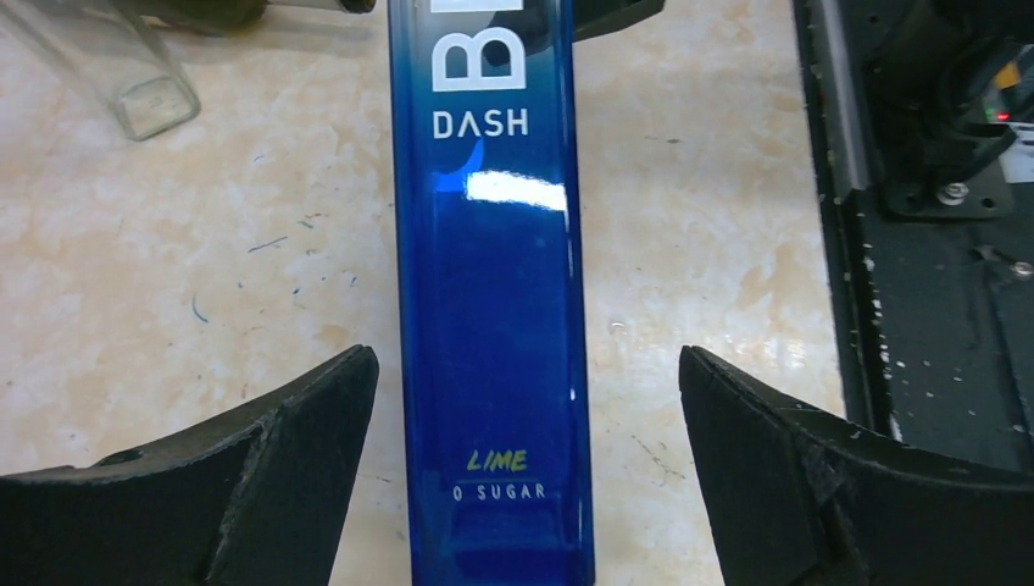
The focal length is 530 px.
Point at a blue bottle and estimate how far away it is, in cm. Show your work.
Location: (483, 88)
Edges: (400, 296), (581, 289)
Span in the image = √((581 - 400)² + (296 - 289)²) = 181 px
Real span ≈ 5.7 cm
Depth = focal length × real span / span in the image = 530 × 5.7 / 181 = 16.7 cm
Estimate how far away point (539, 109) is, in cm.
16.5
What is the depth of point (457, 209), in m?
0.163
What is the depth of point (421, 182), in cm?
16.4
